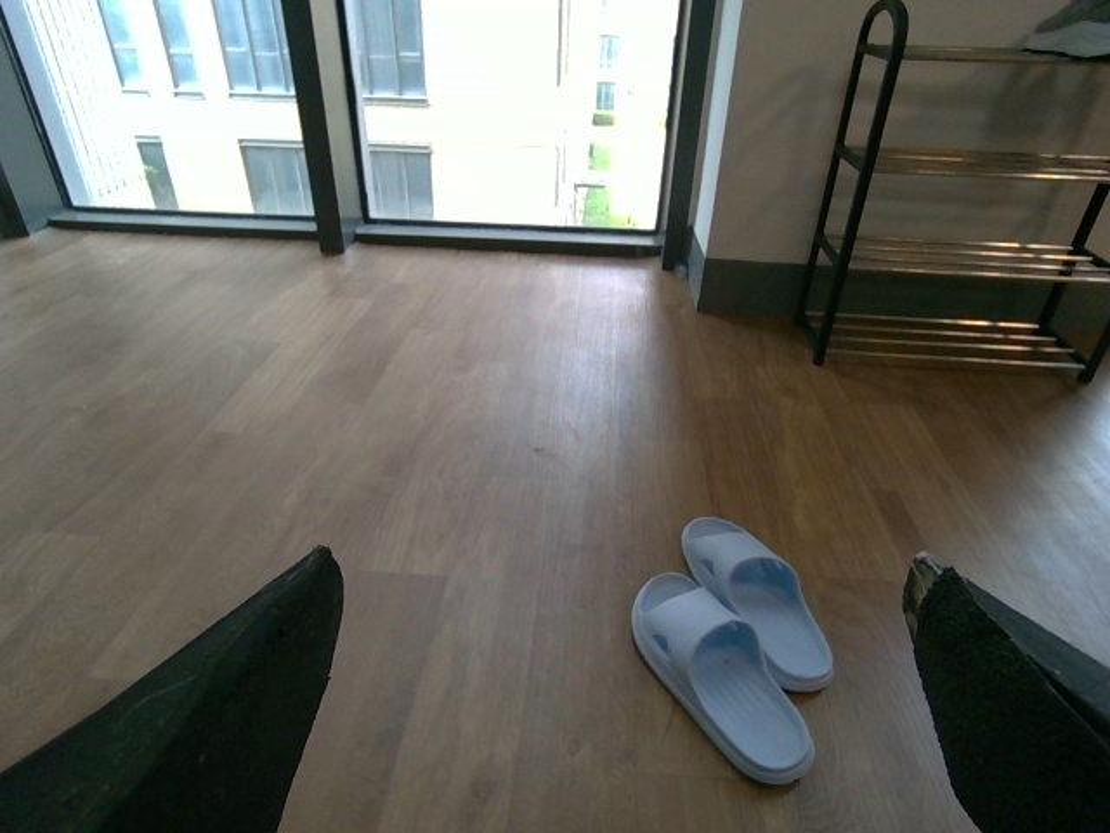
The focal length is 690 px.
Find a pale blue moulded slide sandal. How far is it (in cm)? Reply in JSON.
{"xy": [699, 649], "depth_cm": 64.2}
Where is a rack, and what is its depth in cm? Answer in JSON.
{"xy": [1038, 337], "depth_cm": 133.4}
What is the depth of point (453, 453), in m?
0.98
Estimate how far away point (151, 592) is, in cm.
74.8
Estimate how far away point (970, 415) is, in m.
1.10
